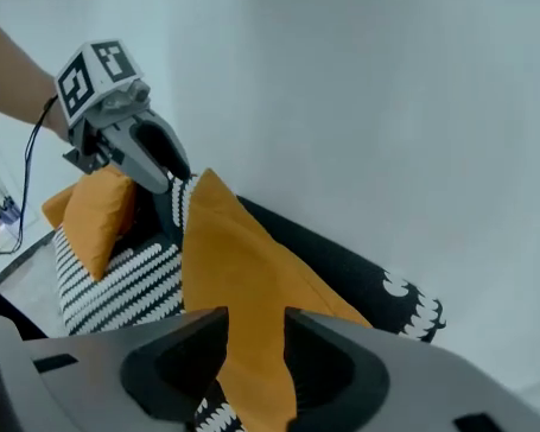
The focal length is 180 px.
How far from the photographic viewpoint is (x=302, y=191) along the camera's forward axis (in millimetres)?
328

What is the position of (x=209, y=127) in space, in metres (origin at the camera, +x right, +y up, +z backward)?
(-0.143, 0.213, -0.389)

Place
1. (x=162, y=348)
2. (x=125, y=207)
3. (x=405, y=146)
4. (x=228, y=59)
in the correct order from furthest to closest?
(x=125, y=207), (x=228, y=59), (x=405, y=146), (x=162, y=348)

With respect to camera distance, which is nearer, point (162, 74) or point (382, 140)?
point (382, 140)

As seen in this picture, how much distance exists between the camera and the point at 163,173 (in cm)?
19.0

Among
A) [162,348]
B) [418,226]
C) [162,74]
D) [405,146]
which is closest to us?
[162,348]

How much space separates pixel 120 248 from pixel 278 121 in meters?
0.813

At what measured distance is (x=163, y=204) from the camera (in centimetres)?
61.0

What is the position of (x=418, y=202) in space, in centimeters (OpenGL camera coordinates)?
(20.3, 1.9, -20.8)

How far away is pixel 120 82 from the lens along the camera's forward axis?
0.138 metres

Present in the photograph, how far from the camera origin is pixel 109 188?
532mm

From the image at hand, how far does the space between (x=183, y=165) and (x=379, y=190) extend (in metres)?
0.276

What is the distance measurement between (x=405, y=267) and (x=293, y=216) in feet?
0.752

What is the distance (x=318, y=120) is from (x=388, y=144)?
0.101 meters

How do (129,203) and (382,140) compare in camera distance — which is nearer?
(382,140)

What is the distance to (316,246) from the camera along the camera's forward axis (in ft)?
1.096

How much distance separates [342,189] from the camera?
0.904 ft

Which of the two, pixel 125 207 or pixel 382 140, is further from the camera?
pixel 125 207

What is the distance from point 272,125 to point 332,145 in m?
0.111

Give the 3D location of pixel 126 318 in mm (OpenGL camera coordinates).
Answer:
(-447, -325, -416)

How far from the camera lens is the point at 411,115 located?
0.164 m

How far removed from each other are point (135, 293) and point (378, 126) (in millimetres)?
763

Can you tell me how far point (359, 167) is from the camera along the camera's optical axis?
24.1cm
